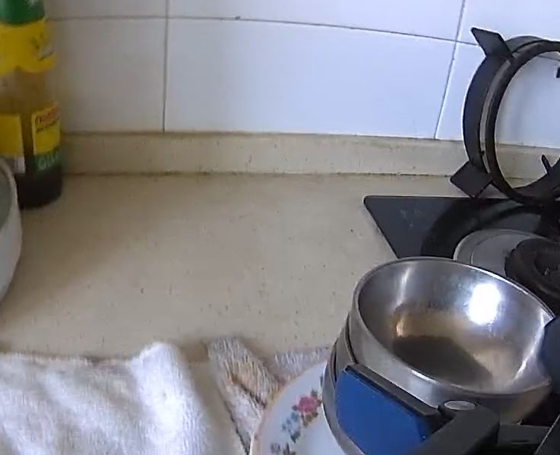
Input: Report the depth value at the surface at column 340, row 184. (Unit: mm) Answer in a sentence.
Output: The surface at column 340, row 184 is at a depth of 622 mm.
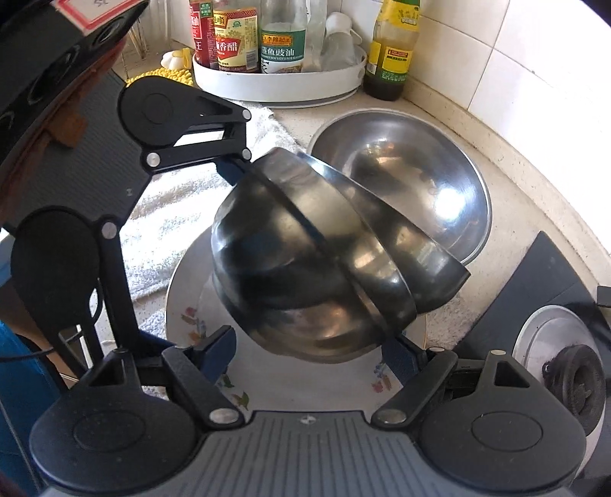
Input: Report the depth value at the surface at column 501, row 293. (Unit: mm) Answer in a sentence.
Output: The surface at column 501, row 293 is at a depth of 237 mm.
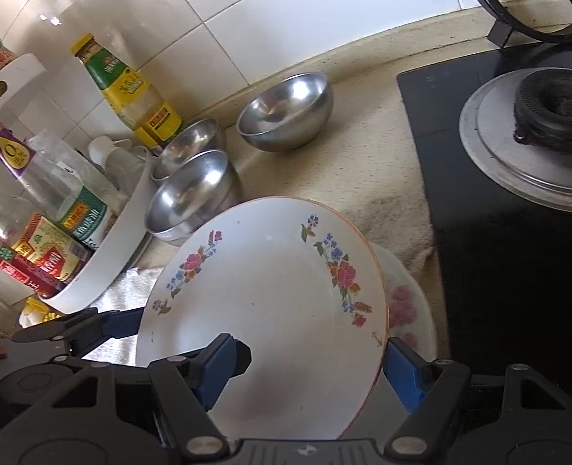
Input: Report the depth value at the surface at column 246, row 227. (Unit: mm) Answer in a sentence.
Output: The surface at column 246, row 227 is at a depth of 208 mm.
